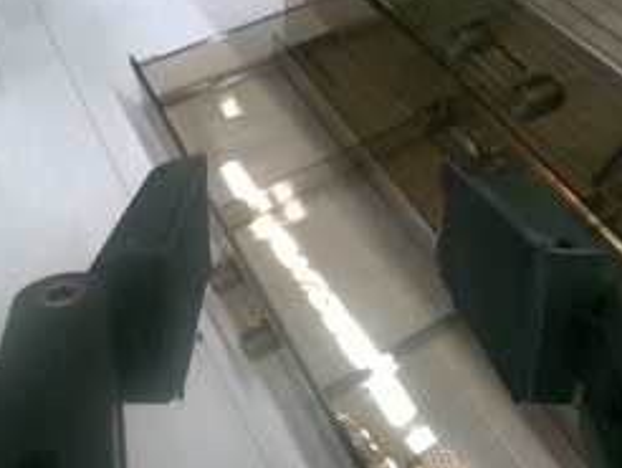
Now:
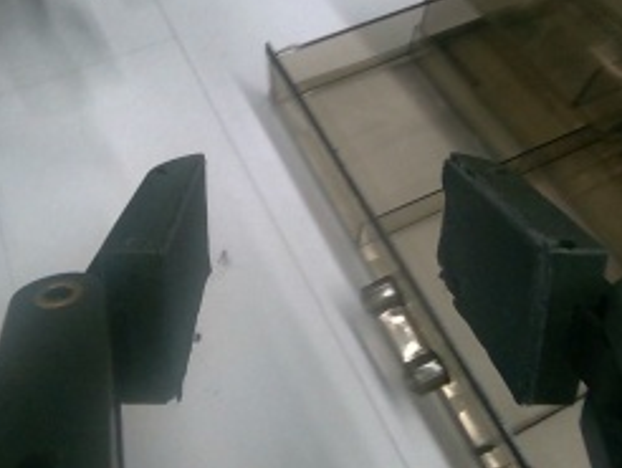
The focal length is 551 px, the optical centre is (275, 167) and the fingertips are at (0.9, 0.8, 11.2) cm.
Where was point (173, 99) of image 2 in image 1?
[53, 111]
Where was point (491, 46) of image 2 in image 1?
[351, 55]
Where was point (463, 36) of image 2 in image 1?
[324, 45]
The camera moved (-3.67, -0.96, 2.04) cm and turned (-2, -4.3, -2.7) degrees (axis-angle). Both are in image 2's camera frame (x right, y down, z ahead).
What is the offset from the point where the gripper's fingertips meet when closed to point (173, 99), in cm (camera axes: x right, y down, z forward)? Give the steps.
Match in image 1: (53, 111)
Lens distortion: small
Corrected for the turn = (53, 111) rotated by (2, 4.3, 2.7) degrees = (102, 84)
Parallax in x = 102 - 173 = -71 px
Pixels from centre = 102 - 275 = -173 px
Depth = (focal length · move right - pixels from centre · move ahead) / parallax = (551 · (-3.67) - (-173) · 2.04) / (-71) = (-2022.17 - (-352.92)) / (-71) = -1669.25 / (-71) = 23.5 cm
Right of the camera = (x - centre x) · depth / focal length = (173 - 275) · 23.5 / 551 = -4.4 cm
Down from the camera = (y - centre y) · depth / focal length = (99 - 167) · 23.5 / 551 = -2.9 cm
From the fingertips = (right, down, depth) - fingertips = (-4.4, -2.9, 23.5) - (0.9, 0.8, 11.2) = (-5.3, -3.7, 12.3) cm
Between the fingers? no
